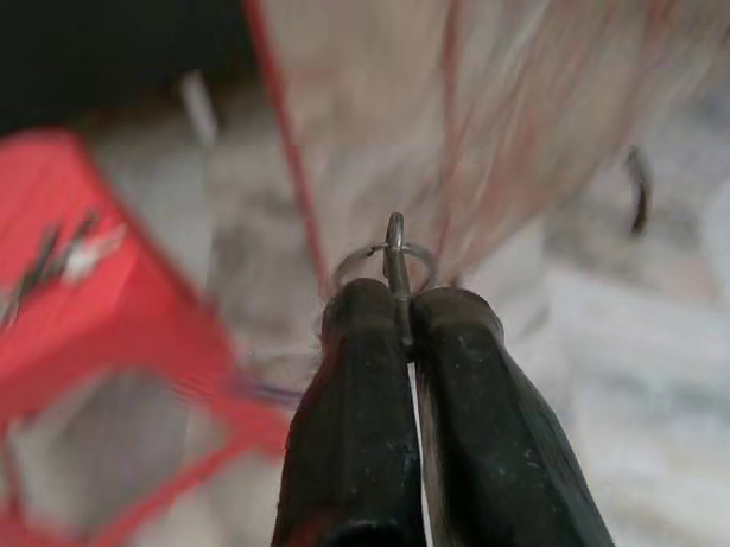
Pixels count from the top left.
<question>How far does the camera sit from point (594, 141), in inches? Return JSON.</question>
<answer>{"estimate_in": 23.9}</answer>
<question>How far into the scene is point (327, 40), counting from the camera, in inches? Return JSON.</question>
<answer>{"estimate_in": 10.9}</answer>
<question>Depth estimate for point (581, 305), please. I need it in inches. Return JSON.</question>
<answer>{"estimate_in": 33.3}</answer>
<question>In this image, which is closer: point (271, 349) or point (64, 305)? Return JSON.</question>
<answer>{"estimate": "point (64, 305)"}</answer>
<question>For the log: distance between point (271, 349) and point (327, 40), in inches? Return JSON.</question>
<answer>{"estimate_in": 24.7}</answer>
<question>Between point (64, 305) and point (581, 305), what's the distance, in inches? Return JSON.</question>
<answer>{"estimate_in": 30.5}</answer>
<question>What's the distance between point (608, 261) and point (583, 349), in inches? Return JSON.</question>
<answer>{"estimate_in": 7.7}</answer>
